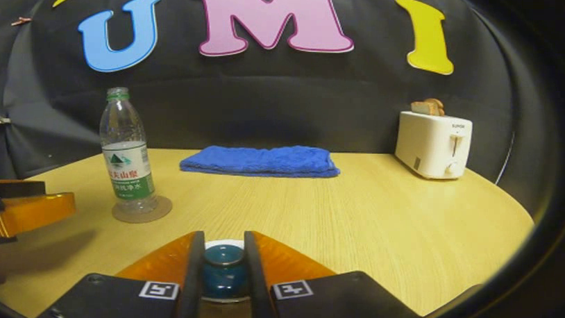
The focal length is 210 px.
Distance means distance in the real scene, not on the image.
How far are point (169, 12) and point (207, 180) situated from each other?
538mm

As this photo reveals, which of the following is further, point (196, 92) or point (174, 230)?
point (196, 92)

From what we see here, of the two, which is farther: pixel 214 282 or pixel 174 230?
pixel 174 230

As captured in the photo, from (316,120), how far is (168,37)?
0.49m

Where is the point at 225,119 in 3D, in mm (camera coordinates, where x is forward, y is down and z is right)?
(571, -127, -156)

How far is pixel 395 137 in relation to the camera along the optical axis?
22.30 inches

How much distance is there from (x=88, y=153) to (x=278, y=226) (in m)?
0.86

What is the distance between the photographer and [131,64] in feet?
1.47

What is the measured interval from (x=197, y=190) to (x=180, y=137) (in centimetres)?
34.6

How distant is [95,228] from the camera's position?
0.605 ft

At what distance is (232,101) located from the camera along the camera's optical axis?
1.768 ft

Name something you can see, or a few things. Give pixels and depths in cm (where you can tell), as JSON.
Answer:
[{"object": "white toaster", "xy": [433, 144]}, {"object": "folded blue cloth", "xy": [261, 162], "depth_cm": 46.7}, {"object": "table", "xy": [375, 224], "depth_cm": 25.4}, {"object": "teacup lid", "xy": [223, 267], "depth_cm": 10.5}]

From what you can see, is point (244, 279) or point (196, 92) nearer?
point (244, 279)

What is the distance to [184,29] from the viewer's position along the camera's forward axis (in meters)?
0.41

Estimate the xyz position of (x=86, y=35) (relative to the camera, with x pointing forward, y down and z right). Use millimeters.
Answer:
(312, -498, -583)

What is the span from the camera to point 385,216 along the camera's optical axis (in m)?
0.27

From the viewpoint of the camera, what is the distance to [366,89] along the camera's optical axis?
49.8 cm

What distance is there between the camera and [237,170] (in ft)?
1.39
